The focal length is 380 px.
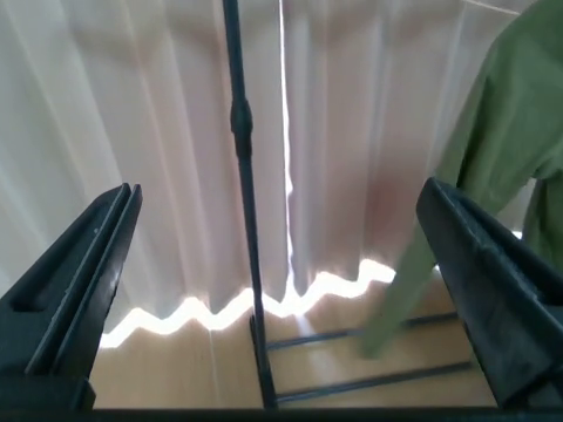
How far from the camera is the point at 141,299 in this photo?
1084 millimetres

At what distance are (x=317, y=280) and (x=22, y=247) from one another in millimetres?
824

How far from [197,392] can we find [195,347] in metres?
0.13

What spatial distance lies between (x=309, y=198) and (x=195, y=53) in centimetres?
43.6

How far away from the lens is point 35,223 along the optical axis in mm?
826

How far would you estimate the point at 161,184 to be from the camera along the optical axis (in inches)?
33.33

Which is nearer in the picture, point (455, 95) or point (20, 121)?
point (20, 121)

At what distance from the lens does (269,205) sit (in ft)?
3.08

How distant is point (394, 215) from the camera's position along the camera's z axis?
109.3cm

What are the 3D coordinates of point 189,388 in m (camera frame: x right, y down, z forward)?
(-0.257, 0.492, 1.030)

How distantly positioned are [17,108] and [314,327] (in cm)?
94.6

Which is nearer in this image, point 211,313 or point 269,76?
point 269,76

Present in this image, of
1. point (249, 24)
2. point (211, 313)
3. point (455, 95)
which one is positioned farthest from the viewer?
point (211, 313)

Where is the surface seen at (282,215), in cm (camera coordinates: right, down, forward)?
(-0.2, 1.0, 95.5)

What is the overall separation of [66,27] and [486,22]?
792mm

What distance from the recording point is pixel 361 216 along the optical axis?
1.06 m

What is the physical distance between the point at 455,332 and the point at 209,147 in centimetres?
88.9

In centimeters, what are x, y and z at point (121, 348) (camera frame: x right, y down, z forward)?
(-48.9, 42.0, 111.7)

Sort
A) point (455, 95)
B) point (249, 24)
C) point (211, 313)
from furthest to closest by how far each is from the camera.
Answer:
1. point (211, 313)
2. point (455, 95)
3. point (249, 24)

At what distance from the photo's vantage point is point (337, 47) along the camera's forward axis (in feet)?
2.43

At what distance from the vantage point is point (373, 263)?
4.011 ft

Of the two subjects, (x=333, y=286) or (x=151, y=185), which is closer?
(x=151, y=185)

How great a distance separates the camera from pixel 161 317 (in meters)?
1.15
